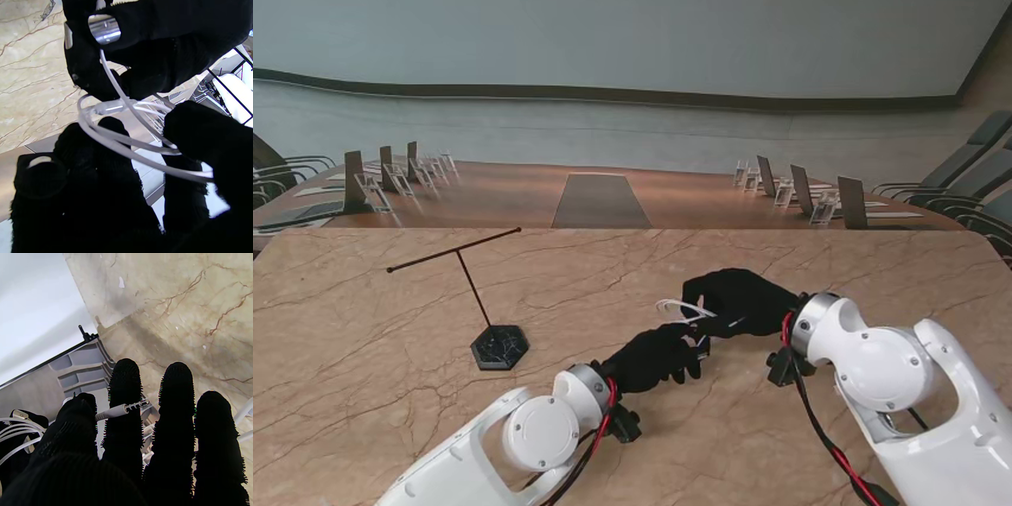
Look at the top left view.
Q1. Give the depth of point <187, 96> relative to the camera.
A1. 110.5 cm

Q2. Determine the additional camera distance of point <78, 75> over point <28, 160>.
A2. 4.0 cm

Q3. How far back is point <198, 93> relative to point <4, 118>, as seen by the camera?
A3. 80.4 cm

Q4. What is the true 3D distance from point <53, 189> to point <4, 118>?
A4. 33.5 cm

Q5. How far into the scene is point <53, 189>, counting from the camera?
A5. 8.0 cm

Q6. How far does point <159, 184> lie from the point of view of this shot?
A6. 66.7 cm

